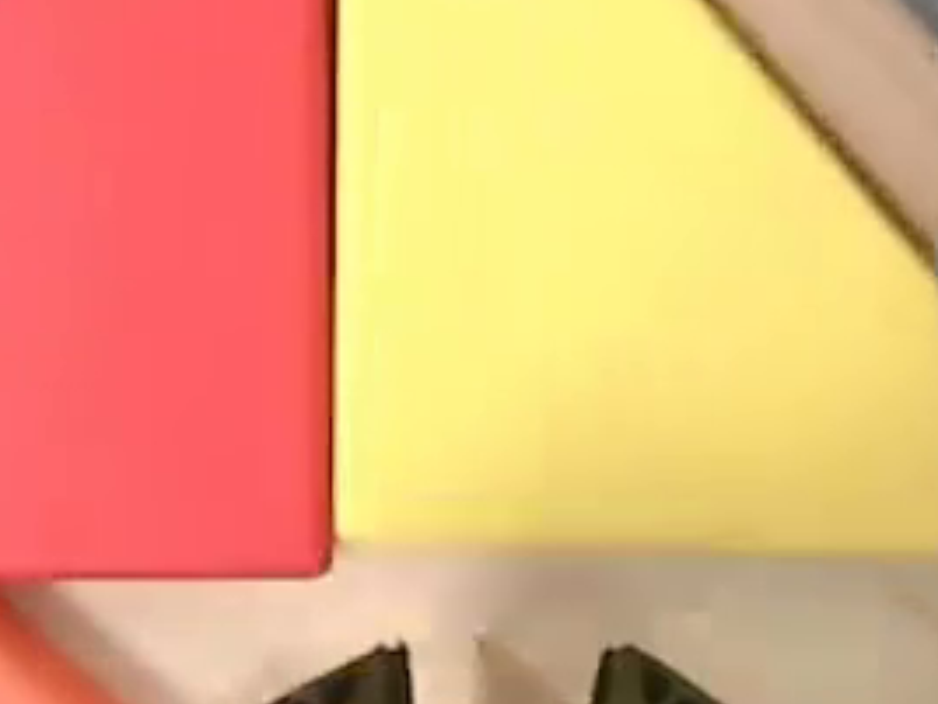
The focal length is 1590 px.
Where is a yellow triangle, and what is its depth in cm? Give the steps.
Position in the image: (638, 320)
Edges: (337, 432), (763, 74)
Size in pixels = √((763 − 337)² + (432 − 74)²) = 556 px
Actual size ≈ 4.5 cm
Distance = focal length × actual size ÷ size in pixels = 1590 × 4.5 ÷ 556 = 12.9 cm
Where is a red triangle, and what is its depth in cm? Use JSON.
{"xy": [22, 348], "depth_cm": 13.0}
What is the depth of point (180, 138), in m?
0.127
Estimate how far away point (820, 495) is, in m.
0.135
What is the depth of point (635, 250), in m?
0.130
